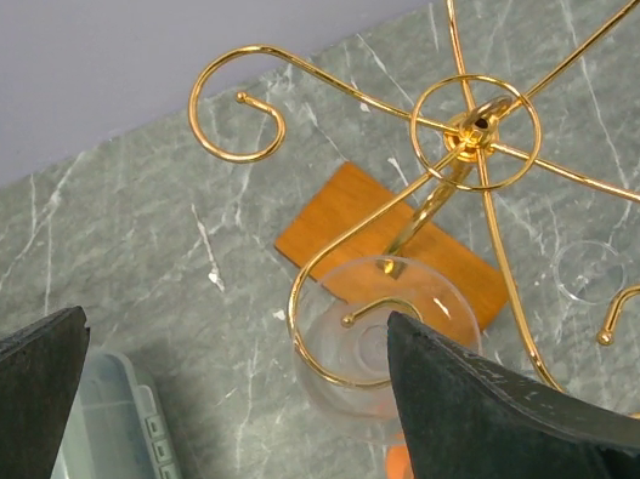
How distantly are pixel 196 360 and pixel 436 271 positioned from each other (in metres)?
0.259

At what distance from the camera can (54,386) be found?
118mm

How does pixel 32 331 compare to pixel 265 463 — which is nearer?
pixel 32 331

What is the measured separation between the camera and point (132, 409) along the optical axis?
1.311 feet

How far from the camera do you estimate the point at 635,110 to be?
60.3 cm

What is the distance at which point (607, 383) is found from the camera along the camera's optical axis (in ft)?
1.724

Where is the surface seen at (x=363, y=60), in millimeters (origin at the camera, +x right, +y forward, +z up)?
(48, 623, 207)

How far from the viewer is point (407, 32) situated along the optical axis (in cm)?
63.2

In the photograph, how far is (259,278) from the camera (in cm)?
55.2

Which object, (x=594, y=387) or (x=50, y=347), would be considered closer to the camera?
(x=50, y=347)

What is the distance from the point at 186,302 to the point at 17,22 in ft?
0.993

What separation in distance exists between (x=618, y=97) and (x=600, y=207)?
129mm

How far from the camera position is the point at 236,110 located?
605mm

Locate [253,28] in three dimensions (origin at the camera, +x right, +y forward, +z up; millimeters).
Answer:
(-72, 554, 222)

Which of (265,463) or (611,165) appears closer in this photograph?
(265,463)

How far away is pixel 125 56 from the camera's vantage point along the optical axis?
50.6 centimetres

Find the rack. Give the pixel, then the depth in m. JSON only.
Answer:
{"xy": [470, 124], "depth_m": 0.238}

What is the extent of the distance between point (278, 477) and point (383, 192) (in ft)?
0.996
